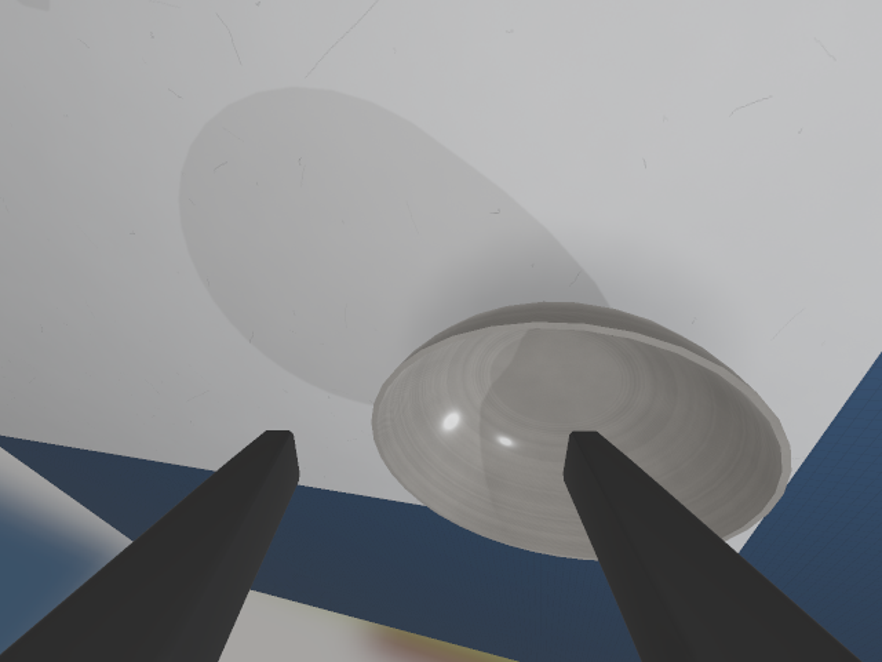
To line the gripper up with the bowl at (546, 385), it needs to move 2.8 inches right.
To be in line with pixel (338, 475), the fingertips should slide 4.0 inches left.
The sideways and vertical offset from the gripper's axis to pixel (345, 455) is 3.5 inches left and 7.1 inches down.
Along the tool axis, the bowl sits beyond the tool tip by 5.0 inches.
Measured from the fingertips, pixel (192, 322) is 10.9 inches away.
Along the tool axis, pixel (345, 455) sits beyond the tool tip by 8.6 inches.
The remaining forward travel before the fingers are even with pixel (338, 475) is 9.2 inches.
